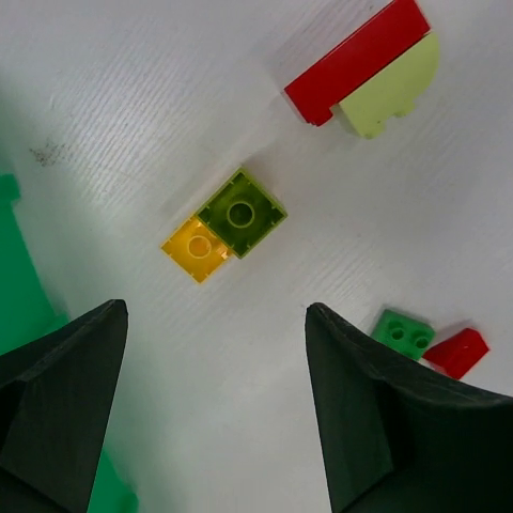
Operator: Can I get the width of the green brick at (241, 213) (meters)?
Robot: Roughly 0.031 m
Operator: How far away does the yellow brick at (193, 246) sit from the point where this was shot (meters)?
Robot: Roughly 0.222 m
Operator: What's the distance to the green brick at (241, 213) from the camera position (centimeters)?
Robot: Roughly 19.8 cm
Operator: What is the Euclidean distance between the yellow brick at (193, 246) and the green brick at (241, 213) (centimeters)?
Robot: Roughly 3.8 cm
